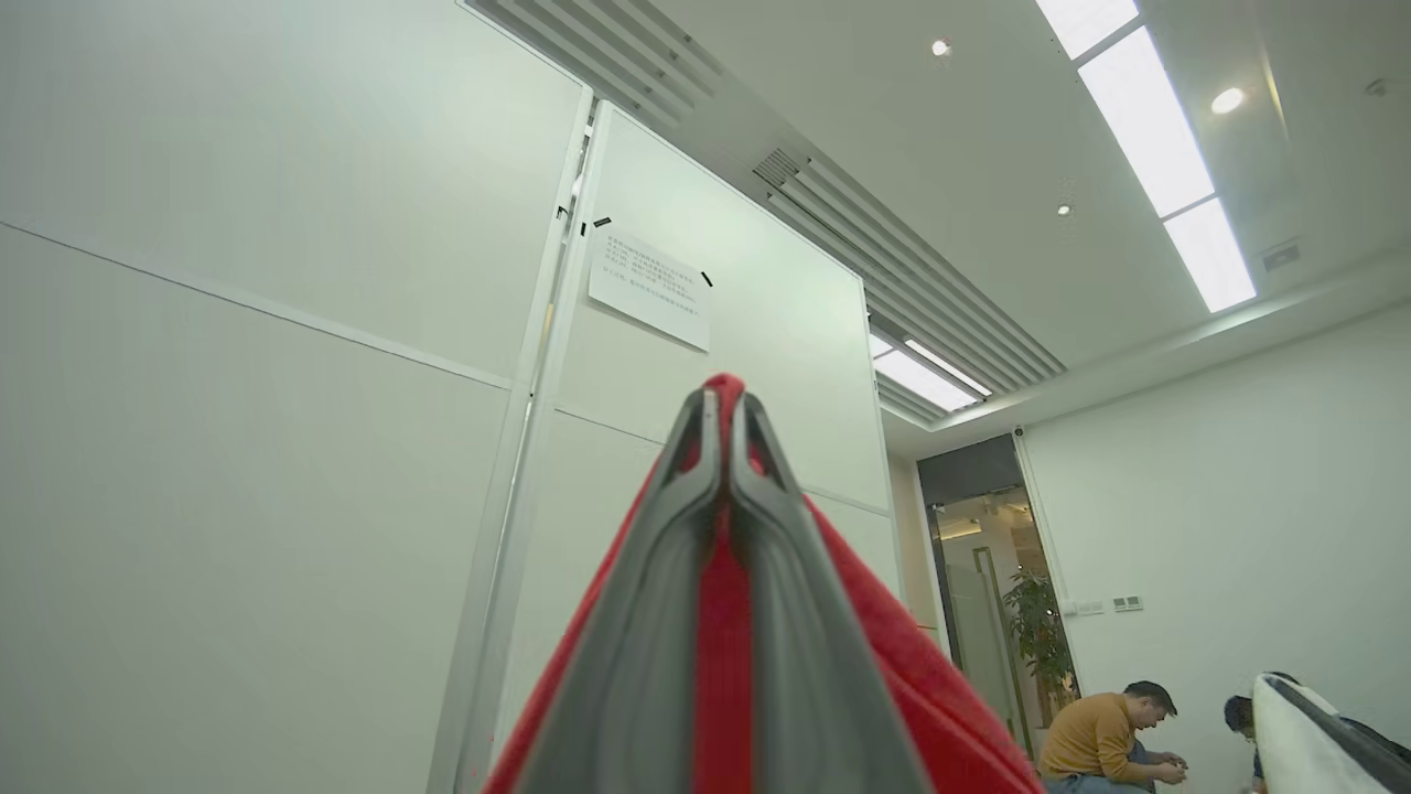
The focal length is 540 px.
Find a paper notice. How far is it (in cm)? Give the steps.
Location: (649, 289)
Opposite edges: (592, 255), (709, 314)
Apparent span = √((709 - 592)² + (314 - 255)²) = 131 px
Real span ≈ 29.2 cm
Depth = focal length × real span / apparent span = 540 × 29.2 / 131 = 120.4 cm
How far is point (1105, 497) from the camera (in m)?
3.202
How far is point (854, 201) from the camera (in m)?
2.339
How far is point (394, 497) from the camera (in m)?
0.685
